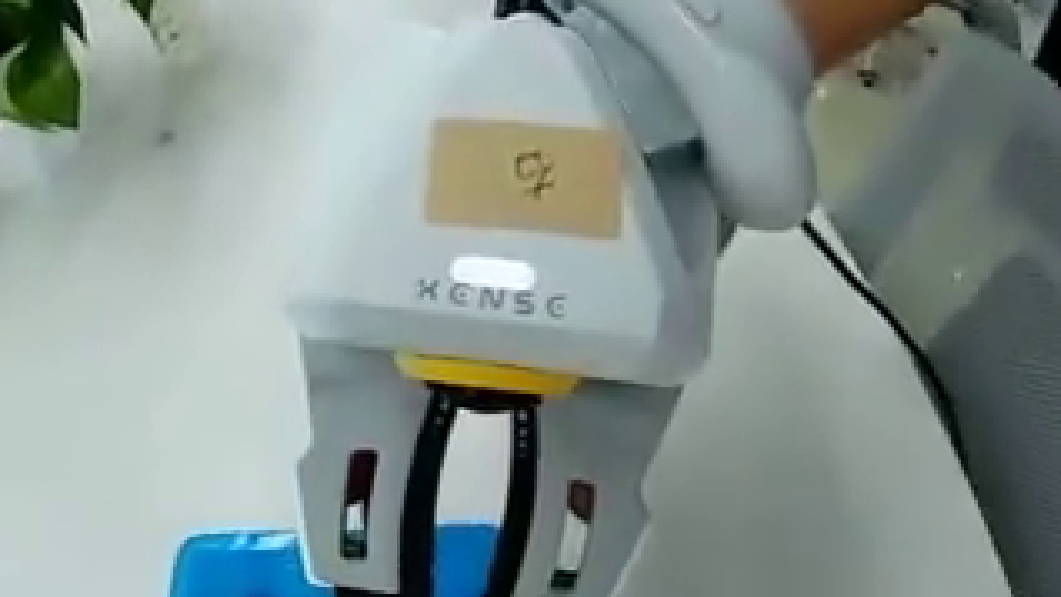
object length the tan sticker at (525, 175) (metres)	0.025
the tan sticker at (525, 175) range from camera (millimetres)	88
